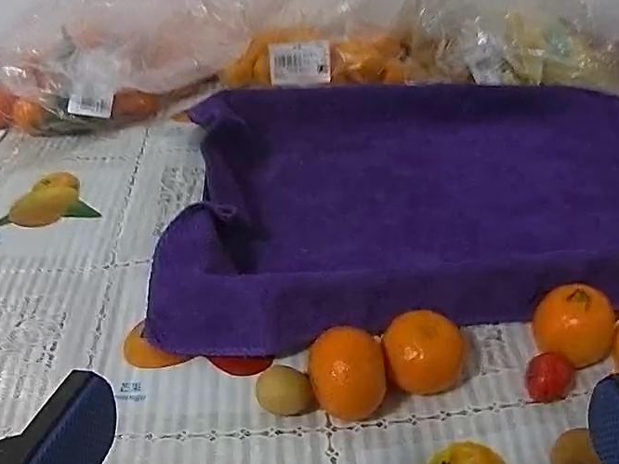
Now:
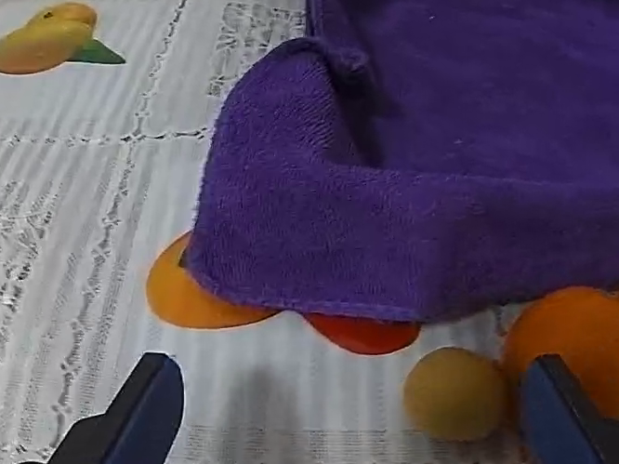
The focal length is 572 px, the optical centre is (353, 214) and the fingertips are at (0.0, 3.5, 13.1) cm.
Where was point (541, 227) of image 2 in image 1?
[335, 297]
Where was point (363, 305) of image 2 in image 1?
[237, 349]
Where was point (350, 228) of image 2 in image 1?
[226, 309]
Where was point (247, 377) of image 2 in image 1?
[177, 389]
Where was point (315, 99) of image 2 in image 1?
[204, 238]
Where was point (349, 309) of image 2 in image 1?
[230, 352]
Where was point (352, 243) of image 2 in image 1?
[228, 317]
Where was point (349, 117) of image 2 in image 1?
[229, 245]
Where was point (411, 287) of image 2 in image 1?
[262, 337]
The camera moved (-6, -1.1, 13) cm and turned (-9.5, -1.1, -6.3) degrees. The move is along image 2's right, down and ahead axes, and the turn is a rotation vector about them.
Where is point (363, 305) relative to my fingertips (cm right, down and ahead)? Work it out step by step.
Same point in image 1: (237, 349)
Lens distortion: small
With the camera's turn undone = (237, 349) rotated by (9.5, 1.1, 6.3) degrees = (242, 239)
Disparity in x = 242 - 363 = -121 px
Pixels from centre = 242 - 353 = -111 px
Depth = (focal length · move right - pixels from centre · move ahead) / disparity = (572 · (-6) - (-111) · 13) / (-121) = (-3432 - (-1443)) / (-121) = -1989 / (-121) = 16.4 cm
Right of the camera = (x - centre x) · depth / focal length = (363 - 353) · 16.4 / 572 = 0.3 cm
Down from the camera = (y - centre y) · depth / focal length = (305 - 214) · 16.4 / 572 = 2.6 cm
Offset = (right, down, depth) - fingertips = (0.3, 2.6, 16.4) - (0.0, 3.5, 13.1) = (0.3, -0.9, 3.3) cm
Between the fingers? no
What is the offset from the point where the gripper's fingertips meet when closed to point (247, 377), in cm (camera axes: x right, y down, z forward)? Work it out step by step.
Same point in image 1: (177, 389)
Lens distortion: too large to triangulate
Depth ≈ 14.7 cm
Right of the camera = (x - centre x) · depth / focal length = (247 - 353) · 14.7 / 572 = -2.7 cm
Down from the camera = (y - centre y) · depth / focal length = (377 - 214) · 14.7 / 572 = 4.2 cm
Offset = (right, down, depth) - fingertips = (-2.7, 4.2, 14.7) - (0.0, 3.5, 13.1) = (-2.7, 0.7, 1.6) cm
Between the fingers? maybe
